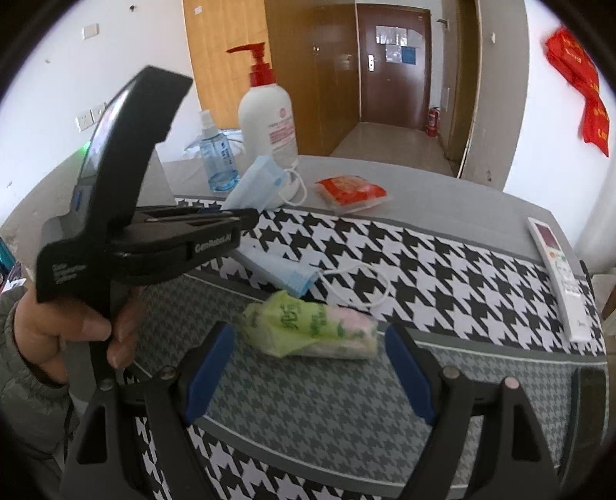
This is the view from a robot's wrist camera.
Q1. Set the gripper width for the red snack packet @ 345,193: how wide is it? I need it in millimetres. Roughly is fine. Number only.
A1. 64

